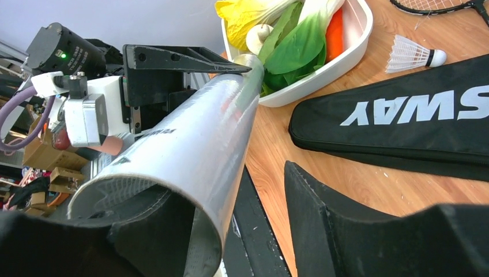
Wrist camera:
Still short of the bag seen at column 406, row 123 after the jaws advance 80 mm straight ahead?
A. Yes B. No
A. Yes

what's the forward distance to the white shuttlecock seen at column 412, row 56 from the fingertips along the approach axis
A. 58 mm B. 261 mm C. 123 mm D. 555 mm
B. 261 mm

Say whether the bag is left of the gripper.
A. Yes B. No
B. No

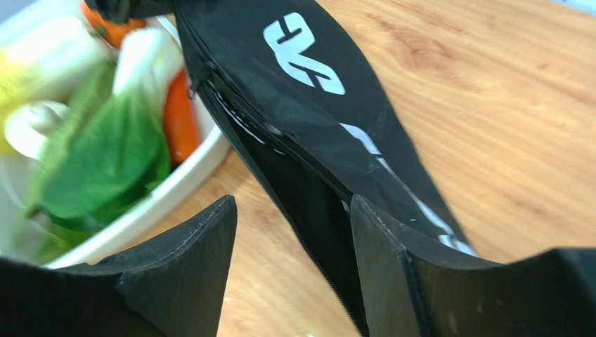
Still short of the bag seen at column 311, row 156 after the jaws advance 27 mm straight ahead?
A. No B. Yes
B. Yes

what's the forward distance to the zip seen at column 209, row 64 from the fingertips along the approach axis
A. 127 mm B. 67 mm
A. 127 mm

Say whether the zip seen at column 209, row 64 is left of the gripper.
A. Yes B. No
A. Yes

